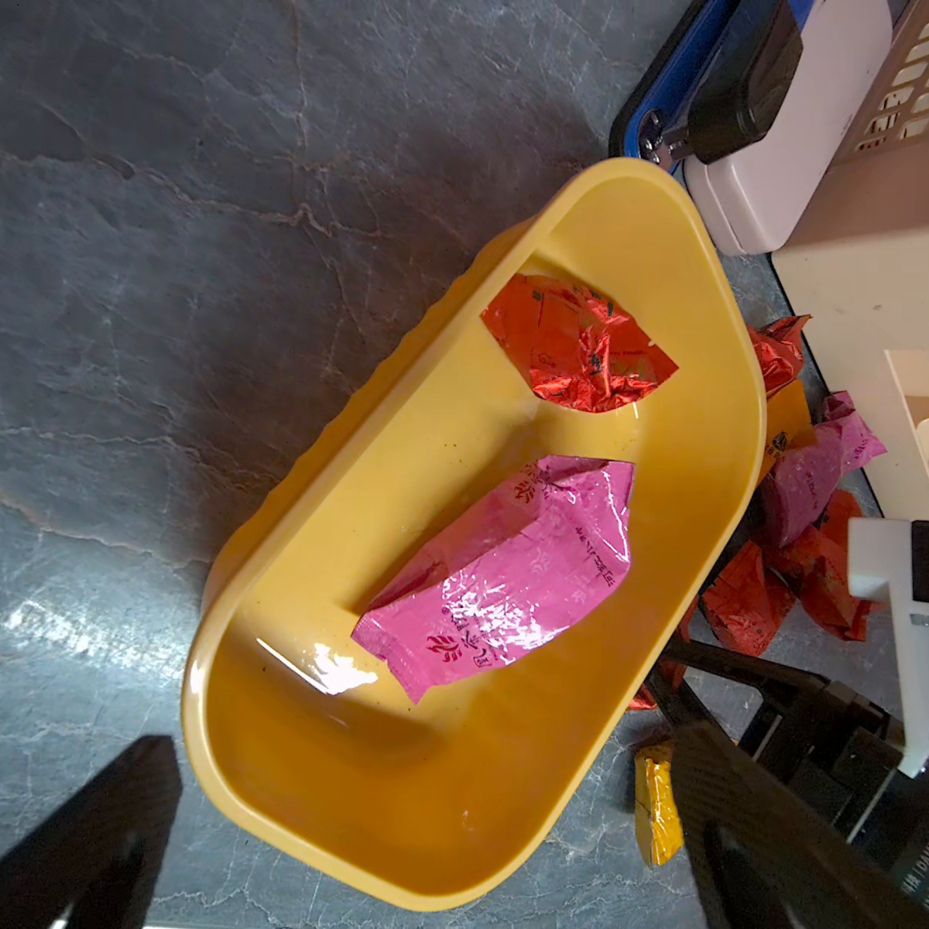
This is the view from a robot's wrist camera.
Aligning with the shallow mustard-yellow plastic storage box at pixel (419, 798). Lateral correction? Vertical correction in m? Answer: Left by 0.003 m / down by 0.129 m
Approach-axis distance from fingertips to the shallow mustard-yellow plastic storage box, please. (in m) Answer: 0.073 m
